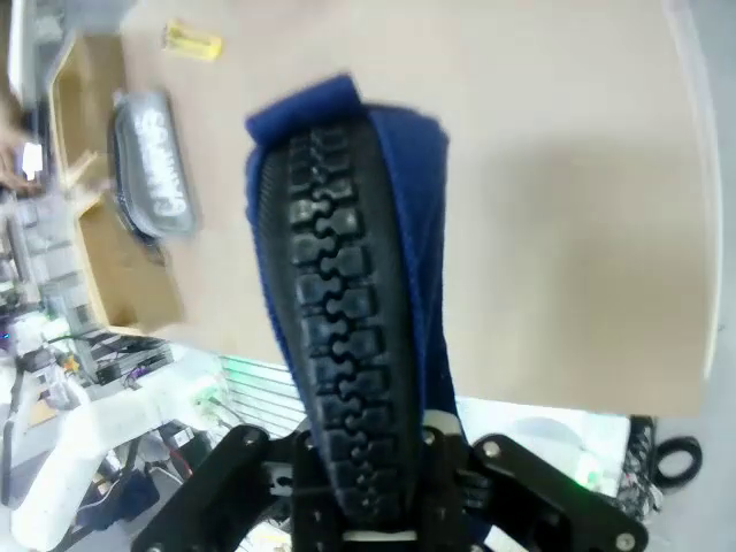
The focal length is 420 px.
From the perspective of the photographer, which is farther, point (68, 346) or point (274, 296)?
point (68, 346)

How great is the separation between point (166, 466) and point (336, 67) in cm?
285.8

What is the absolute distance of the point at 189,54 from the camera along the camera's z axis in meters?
0.466

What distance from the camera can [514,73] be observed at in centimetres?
27.3

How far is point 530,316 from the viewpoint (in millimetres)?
330

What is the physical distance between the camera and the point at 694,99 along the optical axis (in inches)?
8.06

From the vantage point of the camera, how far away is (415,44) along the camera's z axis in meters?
0.307

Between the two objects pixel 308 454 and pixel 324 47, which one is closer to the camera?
pixel 308 454

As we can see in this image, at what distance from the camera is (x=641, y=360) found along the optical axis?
0.282 meters

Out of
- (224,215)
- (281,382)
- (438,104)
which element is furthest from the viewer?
(281,382)

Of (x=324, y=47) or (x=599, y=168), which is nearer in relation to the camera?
(x=599, y=168)

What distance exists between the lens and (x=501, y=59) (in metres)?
0.274

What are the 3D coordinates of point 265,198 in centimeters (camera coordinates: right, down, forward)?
(-1.9, -1.6, 7.5)

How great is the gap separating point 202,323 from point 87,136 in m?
0.450

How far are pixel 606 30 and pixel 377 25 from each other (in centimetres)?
19.4

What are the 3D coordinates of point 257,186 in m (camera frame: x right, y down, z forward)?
(-0.022, -0.019, 0.078)

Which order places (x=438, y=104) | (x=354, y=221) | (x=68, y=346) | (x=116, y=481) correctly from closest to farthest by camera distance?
(x=354, y=221) < (x=438, y=104) < (x=68, y=346) < (x=116, y=481)

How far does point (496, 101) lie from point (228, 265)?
0.401 meters

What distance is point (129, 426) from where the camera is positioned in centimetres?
74.4

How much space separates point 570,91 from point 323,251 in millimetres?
275

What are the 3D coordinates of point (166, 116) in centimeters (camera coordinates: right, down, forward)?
(-27.7, -22.8, 49.1)

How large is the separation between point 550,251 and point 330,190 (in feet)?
0.912

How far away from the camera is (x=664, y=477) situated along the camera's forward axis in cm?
42.3
